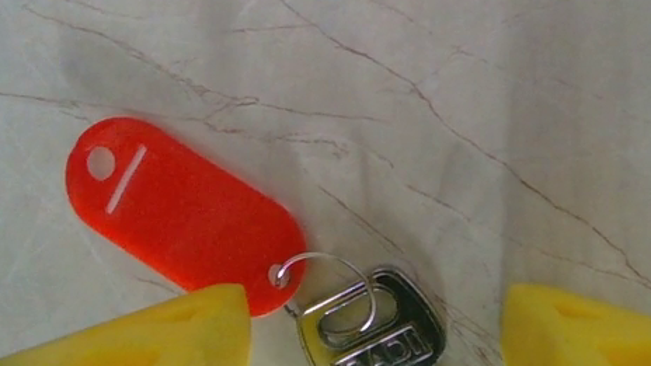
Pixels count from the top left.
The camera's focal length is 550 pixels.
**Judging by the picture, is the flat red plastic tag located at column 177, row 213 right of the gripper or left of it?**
left

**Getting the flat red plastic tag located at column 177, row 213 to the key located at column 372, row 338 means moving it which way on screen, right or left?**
right

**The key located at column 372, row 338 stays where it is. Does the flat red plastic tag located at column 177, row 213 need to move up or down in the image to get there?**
down

